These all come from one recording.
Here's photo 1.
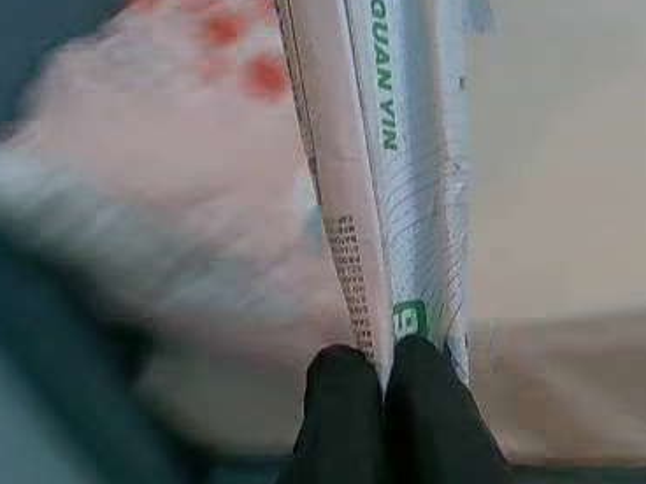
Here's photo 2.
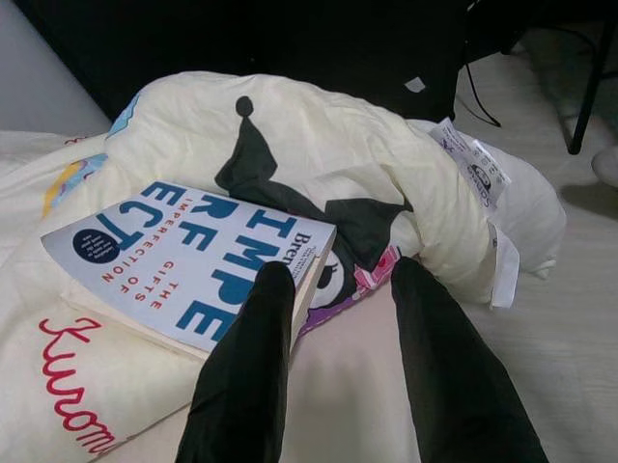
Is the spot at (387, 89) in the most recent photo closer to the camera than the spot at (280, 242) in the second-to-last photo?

no

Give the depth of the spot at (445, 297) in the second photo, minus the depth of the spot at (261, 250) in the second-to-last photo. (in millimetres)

-468

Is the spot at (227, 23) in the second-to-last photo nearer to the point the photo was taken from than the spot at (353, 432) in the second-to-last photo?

no

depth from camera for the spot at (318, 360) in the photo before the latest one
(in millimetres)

99

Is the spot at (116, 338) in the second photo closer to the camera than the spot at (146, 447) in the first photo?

yes

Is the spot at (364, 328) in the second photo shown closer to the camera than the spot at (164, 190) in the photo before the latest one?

yes

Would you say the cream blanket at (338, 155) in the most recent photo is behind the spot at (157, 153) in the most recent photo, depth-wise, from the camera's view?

no

